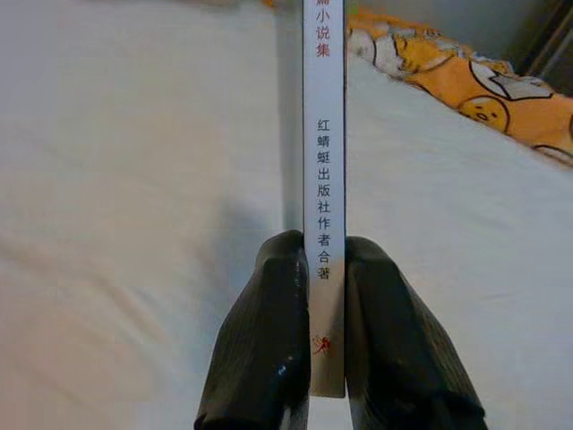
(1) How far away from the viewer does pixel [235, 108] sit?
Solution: About 0.533 meters.
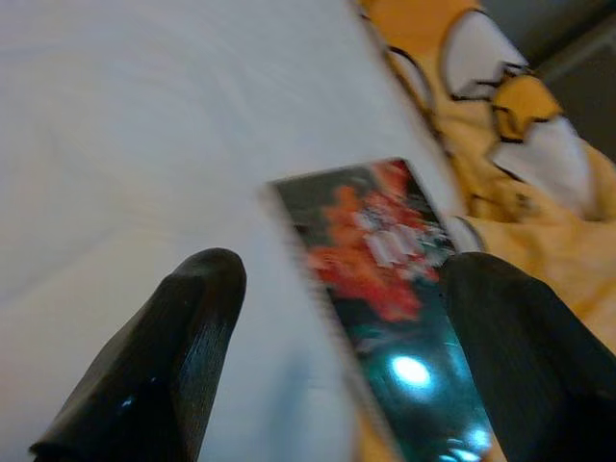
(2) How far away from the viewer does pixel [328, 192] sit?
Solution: About 0.266 meters.
